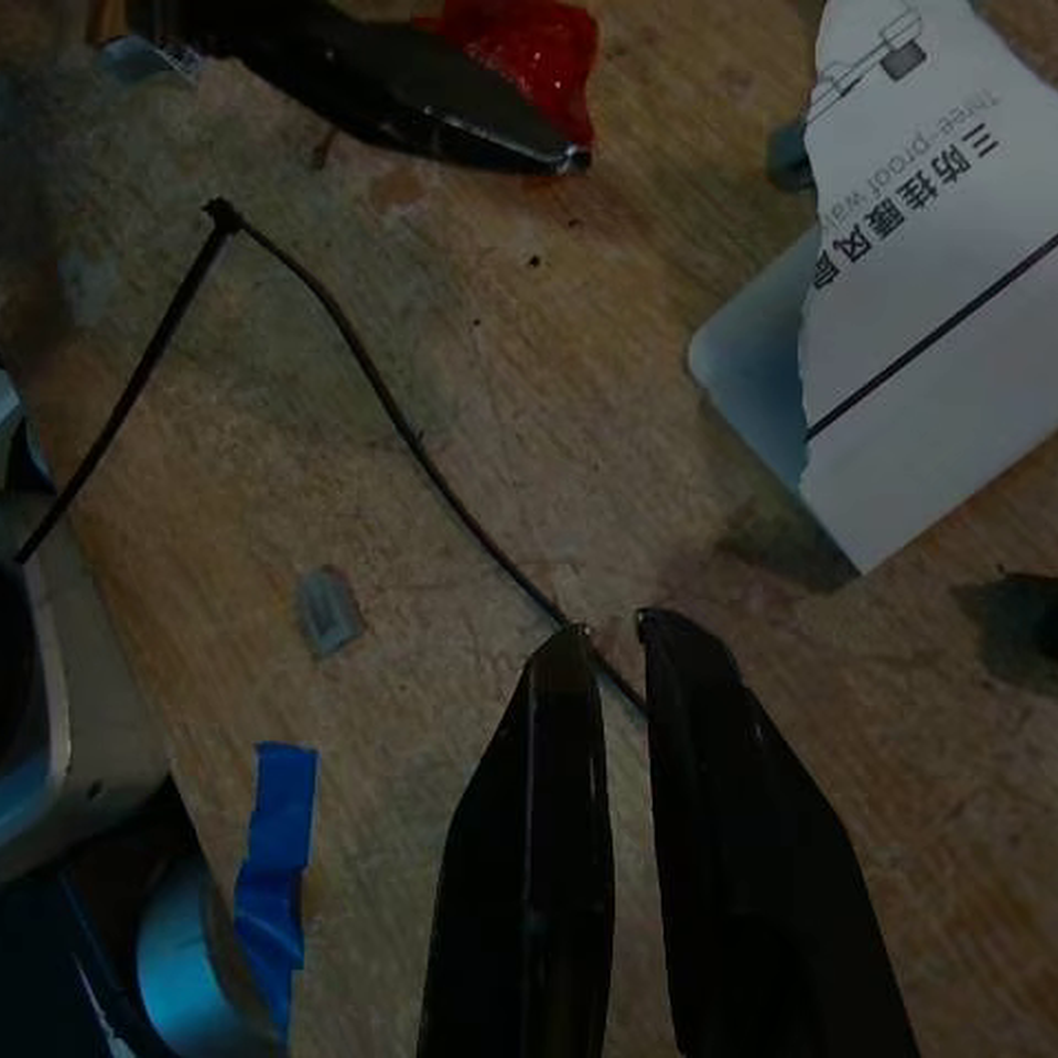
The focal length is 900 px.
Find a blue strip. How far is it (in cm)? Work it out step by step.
Position in the image: (283, 814)
Endpoints: (263, 995), (283, 743)
Apparent size = sqrt((283 - 263)^2 + (995 - 743)^2) = 253 px
Actual size ≈ 5.8 cm
Distance = focal length * actual size / apparent size = 900 * 5.8 / 253 = 20.6 cm
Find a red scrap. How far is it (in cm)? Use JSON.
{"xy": [538, 42], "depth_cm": 22.4}
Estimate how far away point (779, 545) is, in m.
0.18
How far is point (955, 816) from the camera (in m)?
0.15
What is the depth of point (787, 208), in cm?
19.2
